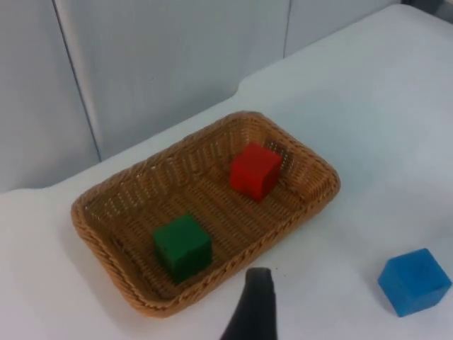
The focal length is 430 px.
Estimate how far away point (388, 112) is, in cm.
73.3
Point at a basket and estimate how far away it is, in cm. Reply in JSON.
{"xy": [78, 217], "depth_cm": 49.5}
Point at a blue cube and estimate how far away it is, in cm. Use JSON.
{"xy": [415, 280], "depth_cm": 46.5}
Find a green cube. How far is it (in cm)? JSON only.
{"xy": [182, 246], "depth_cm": 47.2}
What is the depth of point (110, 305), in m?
0.492
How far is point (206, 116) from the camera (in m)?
0.718
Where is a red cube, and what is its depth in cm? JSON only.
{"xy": [255, 171], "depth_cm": 54.9}
